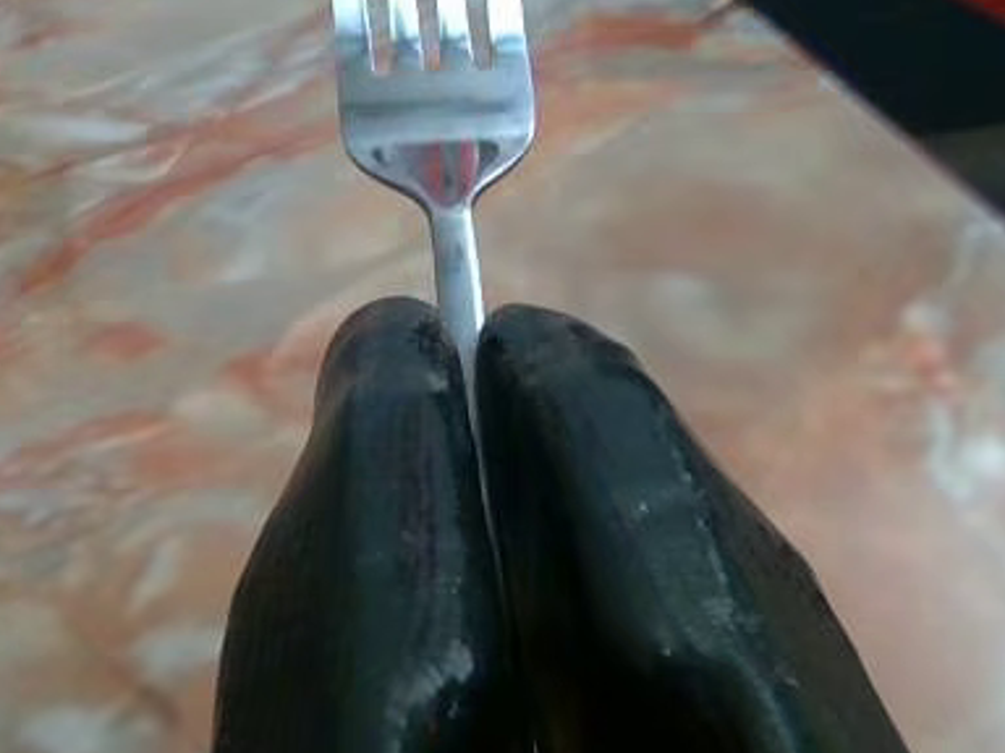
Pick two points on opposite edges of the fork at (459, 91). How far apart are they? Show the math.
Actual size ≈ 2.3 cm
Edges: (338, 105), (533, 84)
Size in the image = √((533 - 338)² + (105 - 84)²) = 196 px
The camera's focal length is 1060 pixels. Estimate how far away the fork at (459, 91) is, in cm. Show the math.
Depth = focal length · actual size / size in the image = 1060 · 2.3 / 196 = 12.4 cm
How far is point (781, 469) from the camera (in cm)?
19.7
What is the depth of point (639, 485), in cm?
6.6
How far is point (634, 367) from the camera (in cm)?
8.1
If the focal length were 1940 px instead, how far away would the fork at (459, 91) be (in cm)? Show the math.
Depth = focal length · actual size / size in the image = 1940 · 2.3 / 196 = 22.8 cm
